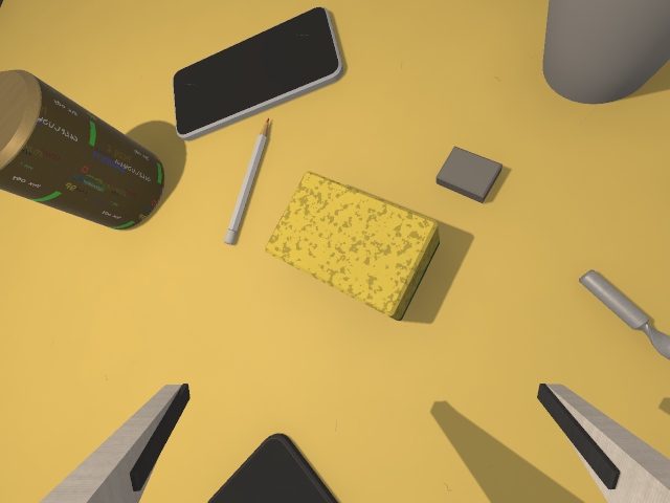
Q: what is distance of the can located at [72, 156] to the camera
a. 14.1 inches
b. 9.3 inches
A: b
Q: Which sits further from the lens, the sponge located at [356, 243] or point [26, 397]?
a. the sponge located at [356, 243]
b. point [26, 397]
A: b
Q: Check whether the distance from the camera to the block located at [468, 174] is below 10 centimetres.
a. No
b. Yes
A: a
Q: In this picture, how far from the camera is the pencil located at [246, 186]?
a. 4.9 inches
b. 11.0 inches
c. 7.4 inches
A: b
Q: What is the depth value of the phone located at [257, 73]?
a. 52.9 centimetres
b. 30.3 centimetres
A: b
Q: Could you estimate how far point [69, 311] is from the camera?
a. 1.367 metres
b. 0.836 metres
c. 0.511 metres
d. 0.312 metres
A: d
